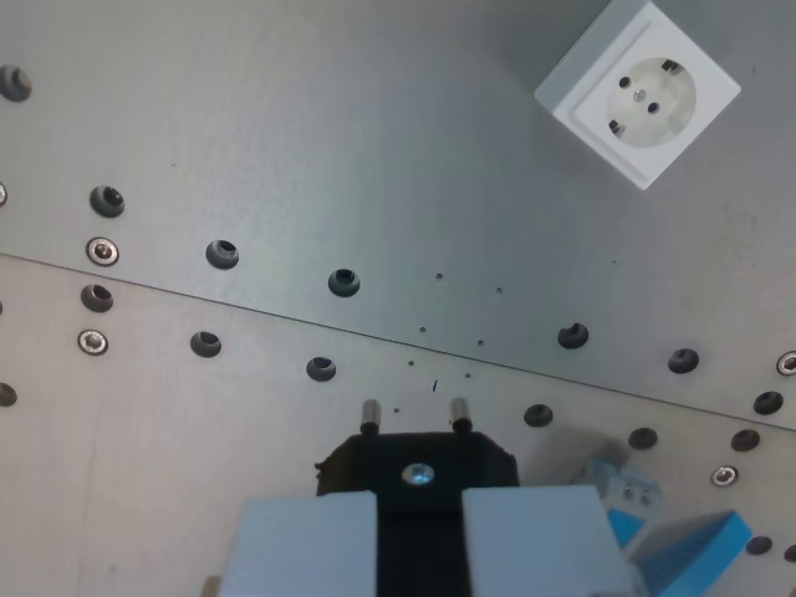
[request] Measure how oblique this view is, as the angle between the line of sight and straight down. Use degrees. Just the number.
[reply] 26
